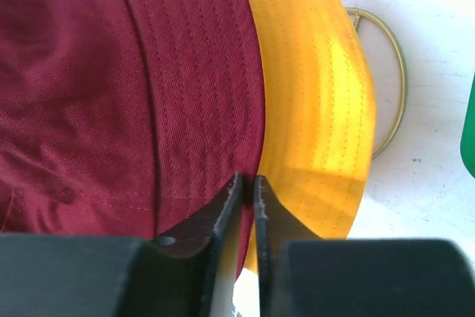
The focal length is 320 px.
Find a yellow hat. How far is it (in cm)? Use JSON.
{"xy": [317, 147], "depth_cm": 14.5}
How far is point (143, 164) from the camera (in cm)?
14.2
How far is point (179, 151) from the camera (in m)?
0.141
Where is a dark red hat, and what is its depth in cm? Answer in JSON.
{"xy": [132, 80], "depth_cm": 13.4}
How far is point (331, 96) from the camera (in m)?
0.145
